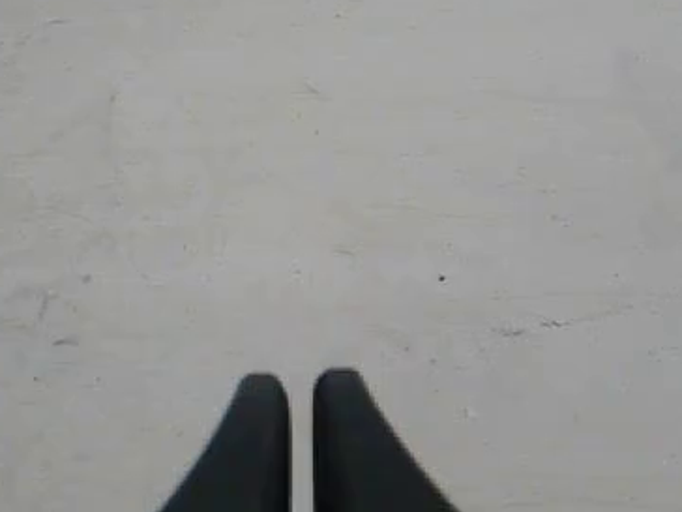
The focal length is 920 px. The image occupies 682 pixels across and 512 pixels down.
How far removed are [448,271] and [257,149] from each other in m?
0.126

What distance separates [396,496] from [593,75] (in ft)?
1.371

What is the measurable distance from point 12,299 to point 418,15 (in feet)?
0.935

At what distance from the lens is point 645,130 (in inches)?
17.06

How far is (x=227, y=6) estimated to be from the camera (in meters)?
0.566

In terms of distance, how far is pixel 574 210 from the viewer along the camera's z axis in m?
0.395

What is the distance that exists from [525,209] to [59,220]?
0.689 ft

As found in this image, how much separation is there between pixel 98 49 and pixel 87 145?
3.98 inches

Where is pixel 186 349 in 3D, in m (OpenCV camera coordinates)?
(-0.059, 0.036, 0.356)

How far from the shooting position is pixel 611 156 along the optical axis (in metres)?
0.420

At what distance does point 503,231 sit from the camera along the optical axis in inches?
15.32

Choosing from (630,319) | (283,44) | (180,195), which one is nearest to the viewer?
(630,319)

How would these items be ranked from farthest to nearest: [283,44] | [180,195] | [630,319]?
1. [283,44]
2. [180,195]
3. [630,319]

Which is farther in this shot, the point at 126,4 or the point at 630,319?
the point at 126,4

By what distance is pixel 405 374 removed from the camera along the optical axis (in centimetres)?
33.8

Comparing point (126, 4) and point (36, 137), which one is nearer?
point (36, 137)

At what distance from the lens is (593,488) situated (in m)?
0.299

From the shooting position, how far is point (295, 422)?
112 millimetres

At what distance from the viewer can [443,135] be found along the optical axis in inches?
17.45

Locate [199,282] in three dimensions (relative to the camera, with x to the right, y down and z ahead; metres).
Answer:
(-0.059, 0.011, 0.382)

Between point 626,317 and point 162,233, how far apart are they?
19.6cm

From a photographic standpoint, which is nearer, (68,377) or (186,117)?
(68,377)

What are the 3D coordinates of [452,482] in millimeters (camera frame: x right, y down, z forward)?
(35, 72, 304)
